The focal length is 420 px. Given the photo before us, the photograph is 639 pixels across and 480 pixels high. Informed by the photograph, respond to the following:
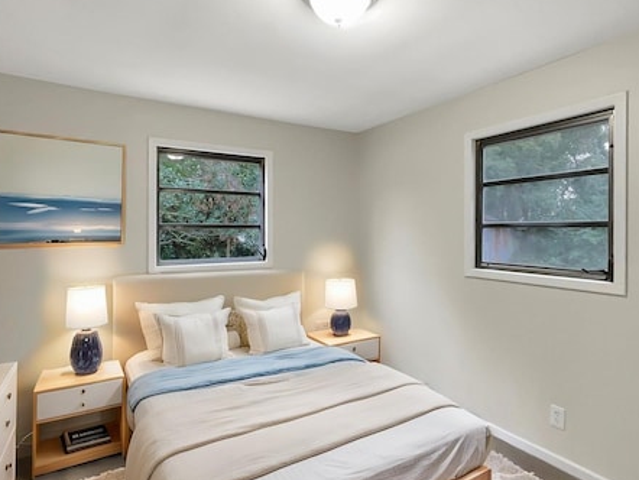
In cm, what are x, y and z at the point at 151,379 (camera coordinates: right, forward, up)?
(-101, 257, -85)

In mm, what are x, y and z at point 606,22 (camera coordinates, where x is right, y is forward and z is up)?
(1470, 2066, 1108)

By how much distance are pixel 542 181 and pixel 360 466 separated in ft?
7.09

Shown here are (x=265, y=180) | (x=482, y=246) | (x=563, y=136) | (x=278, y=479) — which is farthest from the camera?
(x=265, y=180)

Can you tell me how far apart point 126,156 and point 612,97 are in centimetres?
329

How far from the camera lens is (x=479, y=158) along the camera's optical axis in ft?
10.3

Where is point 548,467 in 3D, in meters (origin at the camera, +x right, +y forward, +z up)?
(1.46, 2.49, -1.45)

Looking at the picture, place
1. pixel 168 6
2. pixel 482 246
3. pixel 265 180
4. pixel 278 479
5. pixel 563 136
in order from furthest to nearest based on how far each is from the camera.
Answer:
pixel 265 180 > pixel 482 246 > pixel 563 136 > pixel 168 6 > pixel 278 479

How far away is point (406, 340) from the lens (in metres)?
3.72

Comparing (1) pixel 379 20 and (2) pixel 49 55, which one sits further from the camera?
(2) pixel 49 55

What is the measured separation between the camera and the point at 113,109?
3287mm

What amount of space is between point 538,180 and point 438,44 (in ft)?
3.76

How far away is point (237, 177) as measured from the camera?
3.89 m

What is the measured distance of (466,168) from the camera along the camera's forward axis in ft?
10.3

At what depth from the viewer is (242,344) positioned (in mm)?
3423

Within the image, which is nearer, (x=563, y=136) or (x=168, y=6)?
(x=168, y=6)

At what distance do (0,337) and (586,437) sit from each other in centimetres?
378

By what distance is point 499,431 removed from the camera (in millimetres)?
2861

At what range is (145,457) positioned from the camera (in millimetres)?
1835

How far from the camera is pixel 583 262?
8.13 ft

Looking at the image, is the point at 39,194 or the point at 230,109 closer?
the point at 39,194

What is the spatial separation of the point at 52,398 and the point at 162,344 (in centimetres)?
69

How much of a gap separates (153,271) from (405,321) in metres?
2.19
